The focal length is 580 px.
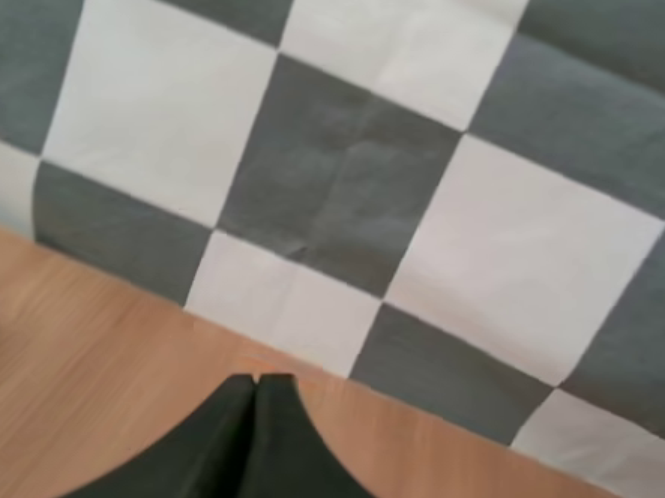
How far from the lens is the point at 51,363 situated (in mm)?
410

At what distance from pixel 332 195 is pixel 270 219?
2.21 inches

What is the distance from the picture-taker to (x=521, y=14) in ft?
1.260

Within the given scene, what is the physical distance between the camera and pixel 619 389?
45.4 centimetres

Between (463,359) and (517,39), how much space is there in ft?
0.823

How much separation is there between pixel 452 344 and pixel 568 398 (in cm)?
10.1

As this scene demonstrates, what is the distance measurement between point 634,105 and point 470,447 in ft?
0.970

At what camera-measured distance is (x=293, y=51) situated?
43.0 centimetres

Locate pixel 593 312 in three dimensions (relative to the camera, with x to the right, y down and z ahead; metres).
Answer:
(0.195, 0.048, 0.437)

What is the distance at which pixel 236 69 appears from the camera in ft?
1.451

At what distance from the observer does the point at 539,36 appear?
386 millimetres

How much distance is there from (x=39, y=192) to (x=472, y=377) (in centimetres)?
39.6

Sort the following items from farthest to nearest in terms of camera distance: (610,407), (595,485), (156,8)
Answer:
(595,485), (610,407), (156,8)

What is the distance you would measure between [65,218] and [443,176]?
31.8cm

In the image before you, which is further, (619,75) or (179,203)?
(179,203)

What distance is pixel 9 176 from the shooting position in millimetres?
487

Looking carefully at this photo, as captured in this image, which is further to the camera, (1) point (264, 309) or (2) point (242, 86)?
(1) point (264, 309)

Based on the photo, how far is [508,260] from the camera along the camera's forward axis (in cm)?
44.3

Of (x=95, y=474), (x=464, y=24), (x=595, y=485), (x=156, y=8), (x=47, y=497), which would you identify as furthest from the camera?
(x=595, y=485)

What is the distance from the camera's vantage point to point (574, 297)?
0.437 meters

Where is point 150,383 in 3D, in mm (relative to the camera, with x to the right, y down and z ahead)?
(-134, 99, 428)

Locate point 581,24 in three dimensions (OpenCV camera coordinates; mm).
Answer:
(162, -146, 376)

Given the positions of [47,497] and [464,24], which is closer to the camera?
[47,497]
